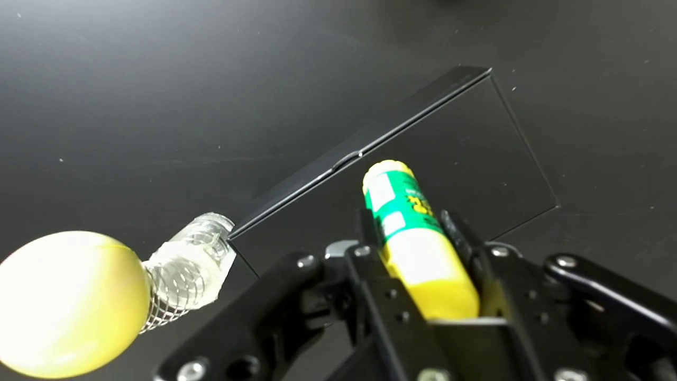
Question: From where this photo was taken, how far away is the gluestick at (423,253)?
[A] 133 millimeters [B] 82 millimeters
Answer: [A] 133 millimeters

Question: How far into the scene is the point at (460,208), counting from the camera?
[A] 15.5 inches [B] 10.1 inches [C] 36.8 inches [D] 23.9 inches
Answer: [B] 10.1 inches

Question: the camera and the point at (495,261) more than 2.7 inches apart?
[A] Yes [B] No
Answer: [A] Yes

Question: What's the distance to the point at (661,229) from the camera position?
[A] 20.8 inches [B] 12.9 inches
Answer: [B] 12.9 inches

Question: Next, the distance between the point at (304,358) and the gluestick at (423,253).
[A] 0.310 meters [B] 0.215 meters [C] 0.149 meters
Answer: [A] 0.310 meters

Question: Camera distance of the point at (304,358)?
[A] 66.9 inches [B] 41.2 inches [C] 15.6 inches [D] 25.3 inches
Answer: [C] 15.6 inches

